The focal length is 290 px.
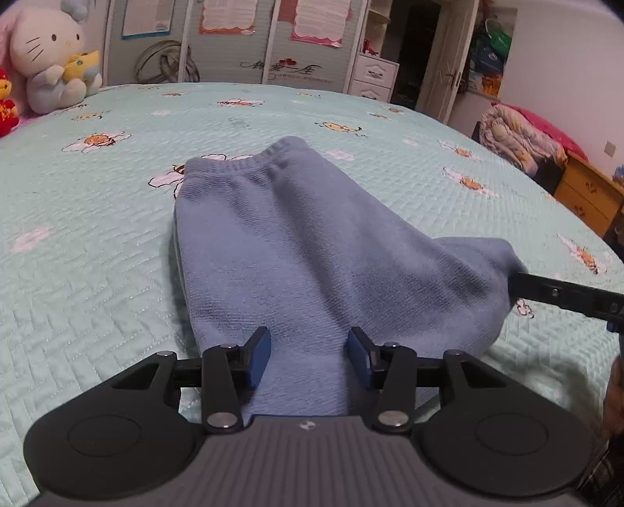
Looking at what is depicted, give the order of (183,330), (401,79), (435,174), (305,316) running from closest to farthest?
(305,316) → (183,330) → (435,174) → (401,79)

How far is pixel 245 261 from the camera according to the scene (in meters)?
0.165

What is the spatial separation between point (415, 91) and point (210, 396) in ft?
16.471

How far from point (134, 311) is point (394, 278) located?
0.172 meters

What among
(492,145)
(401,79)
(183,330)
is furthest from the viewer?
(401,79)

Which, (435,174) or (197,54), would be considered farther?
(197,54)

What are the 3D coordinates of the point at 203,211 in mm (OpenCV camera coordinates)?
(-72, -37, 191)

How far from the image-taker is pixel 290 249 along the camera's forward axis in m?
0.173

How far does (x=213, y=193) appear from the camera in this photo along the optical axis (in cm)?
20.1

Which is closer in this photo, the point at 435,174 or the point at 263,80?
the point at 435,174

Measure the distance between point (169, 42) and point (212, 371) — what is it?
253.9 centimetres

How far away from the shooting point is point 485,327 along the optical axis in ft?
0.491

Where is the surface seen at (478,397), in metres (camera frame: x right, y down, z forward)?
(0.047, 0.036, 0.064)

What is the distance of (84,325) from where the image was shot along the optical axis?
15.6 cm

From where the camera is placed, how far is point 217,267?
0.162 meters

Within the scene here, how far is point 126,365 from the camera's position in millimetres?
146

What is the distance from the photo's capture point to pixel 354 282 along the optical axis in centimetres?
15.0

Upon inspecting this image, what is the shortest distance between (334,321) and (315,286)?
0.074ft

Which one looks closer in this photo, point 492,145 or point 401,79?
point 492,145

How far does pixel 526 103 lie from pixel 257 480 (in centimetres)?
285.9

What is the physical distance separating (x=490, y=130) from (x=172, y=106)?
1.832 m

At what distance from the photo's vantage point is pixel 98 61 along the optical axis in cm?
144.3

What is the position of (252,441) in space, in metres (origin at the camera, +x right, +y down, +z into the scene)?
(-0.012, 0.040, 0.056)
